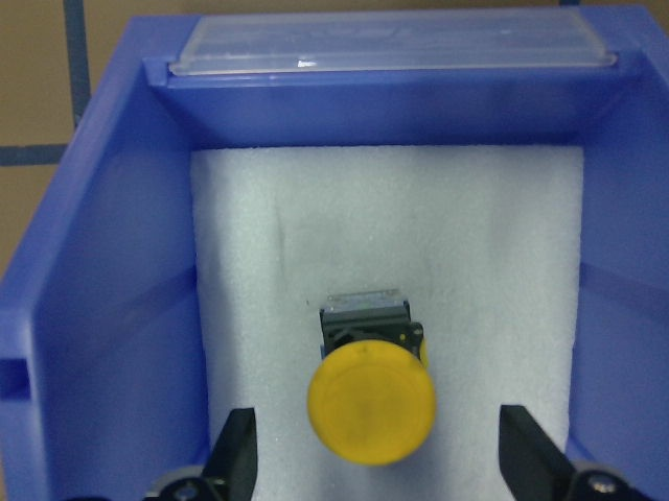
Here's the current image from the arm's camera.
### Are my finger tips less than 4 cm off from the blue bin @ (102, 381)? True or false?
False.

